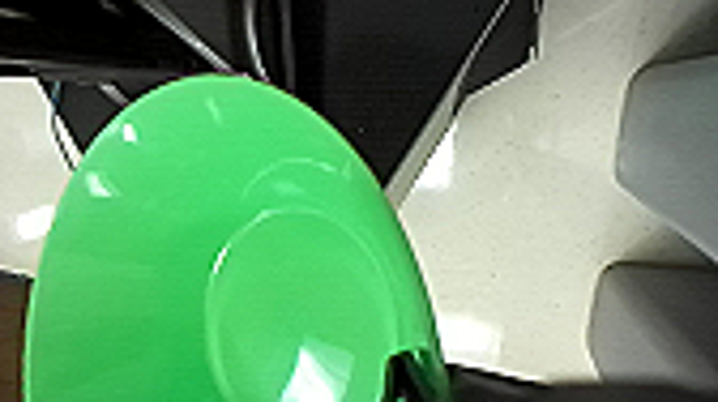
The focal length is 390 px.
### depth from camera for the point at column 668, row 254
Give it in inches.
25.6 inches

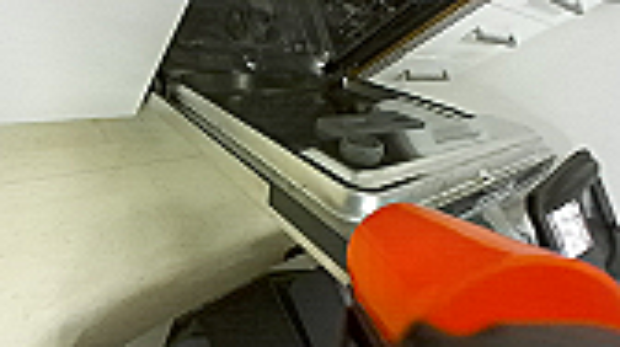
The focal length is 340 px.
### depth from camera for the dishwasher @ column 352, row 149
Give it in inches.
15.3 inches

